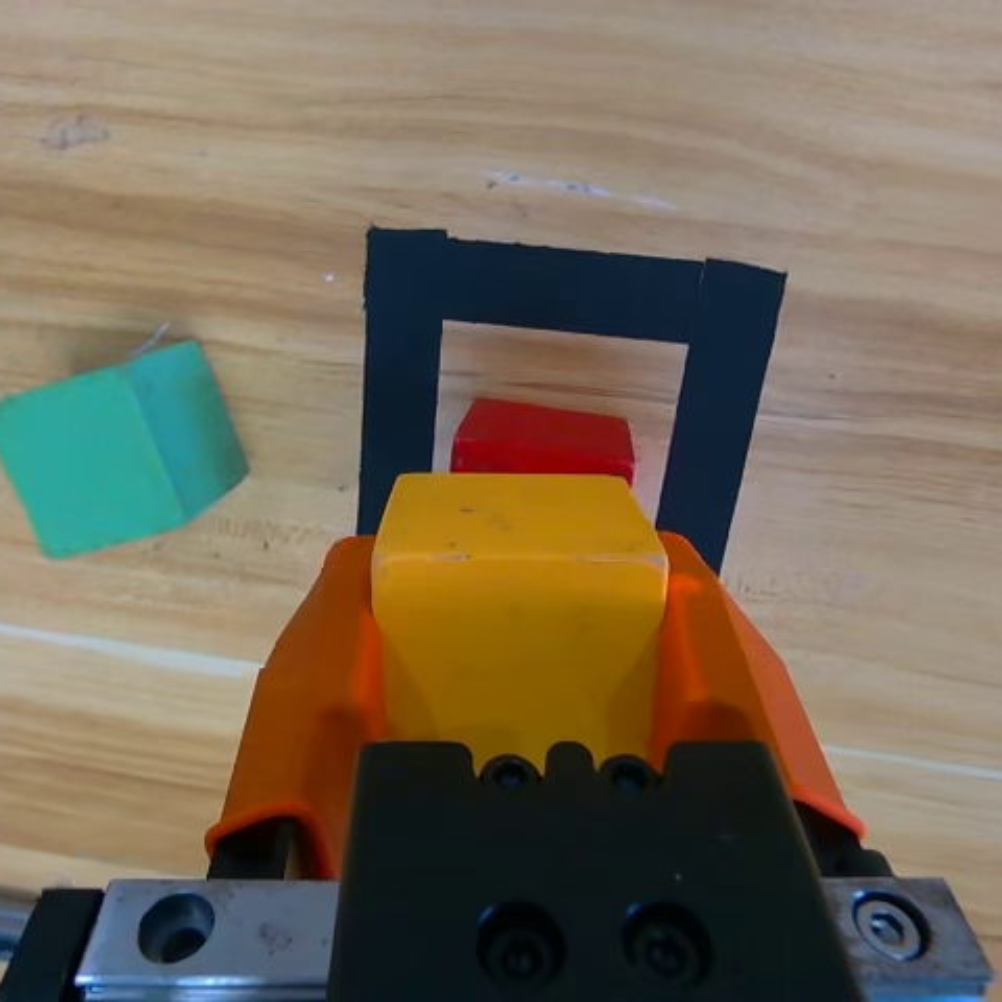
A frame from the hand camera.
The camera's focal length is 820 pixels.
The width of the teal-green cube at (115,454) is 2.1 in.
